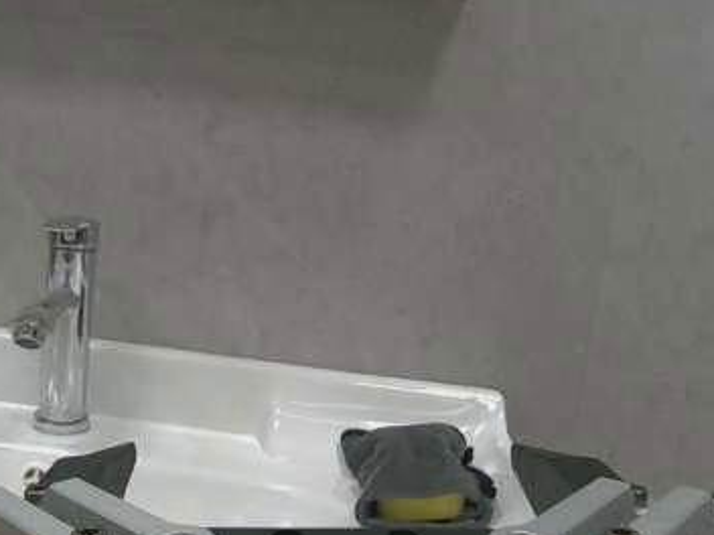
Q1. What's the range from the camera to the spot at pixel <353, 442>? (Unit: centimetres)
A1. Approximately 70.0cm

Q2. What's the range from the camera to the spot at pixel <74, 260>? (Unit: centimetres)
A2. Approximately 65.6cm

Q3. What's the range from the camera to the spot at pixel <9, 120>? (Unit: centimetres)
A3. Approximately 72.8cm

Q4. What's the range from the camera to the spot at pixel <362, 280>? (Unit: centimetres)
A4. Approximately 76.8cm

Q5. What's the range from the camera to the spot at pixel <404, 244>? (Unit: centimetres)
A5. Approximately 76.7cm

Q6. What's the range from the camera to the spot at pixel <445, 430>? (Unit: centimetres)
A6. Approximately 69.6cm

